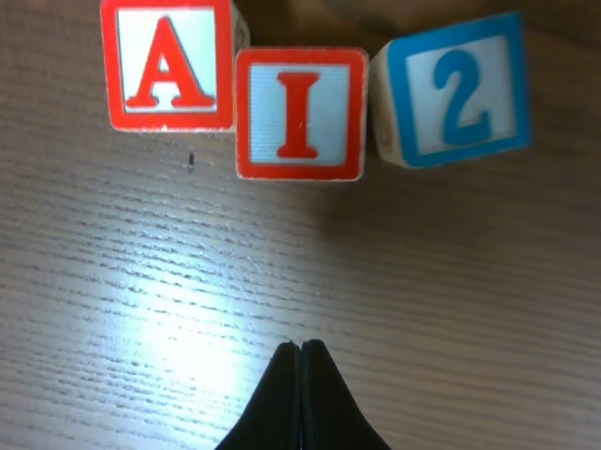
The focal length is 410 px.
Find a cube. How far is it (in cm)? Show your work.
Pixel: (175, 39)
Edge pixels: (105, 65), (233, 65)
Apparent size = 233 − 105 = 128 px
Physical size ≈ 2.9 cm
Depth = focal length × physical size ÷ apparent size = 410 × 2.9 ÷ 128 = 9.3 cm
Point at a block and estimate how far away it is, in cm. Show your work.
Pixel: (451, 104)
Edge pixels: (438, 30), (464, 158)
Apparent size = √((464 − 438)² + (158 − 30)²) = 131 px
Physical size ≈ 2.9 cm
Depth = focal length × physical size ÷ apparent size = 410 × 2.9 ÷ 131 = 9.1 cm
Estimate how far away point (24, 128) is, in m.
0.126
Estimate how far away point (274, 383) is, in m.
0.074
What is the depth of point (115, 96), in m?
0.094
